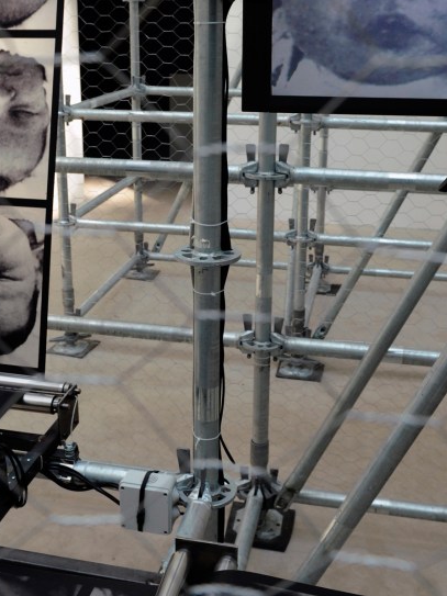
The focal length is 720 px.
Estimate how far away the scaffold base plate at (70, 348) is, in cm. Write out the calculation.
Opposite edges: (50, 341), (94, 349)
Actual span ≈ 15.1 cm
Span in the image = √((94 − 50)² + (349 − 341)²) = 45 px
Distance from the camera = focal length × actual span / span in the image = 720 × 15.1 / 45 = 241.6 cm
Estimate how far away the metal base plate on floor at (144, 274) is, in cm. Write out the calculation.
Opposite edges: (127, 273), (157, 275)
Actual span ≈ 12.7 cm
Span in the image = √((157 − 127)² + (275 − 273)²) = 30 px
Distance from the camera = focal length × actual span / span in the image = 720 × 12.7 / 30 = 304.8 cm
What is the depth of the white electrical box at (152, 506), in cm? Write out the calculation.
Opposite edges: (149, 470), (149, 533)
Actual span ≈ 8.6 cm
Span in the image = 533 − 470 = 63 px
Distance from the camera = focal length × actual span / span in the image = 720 × 8.6 / 63 = 98.3 cm
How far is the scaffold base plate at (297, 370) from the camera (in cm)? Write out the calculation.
Opposite edges: (276, 367), (323, 371)
Actual span ≈ 14.7 cm
Span in the image = √((323 − 276)² + (371 − 367)²) = 47 px
Distance from the camera = focal length × actual span / span in the image = 720 × 14.7 / 47 = 225.2 cm
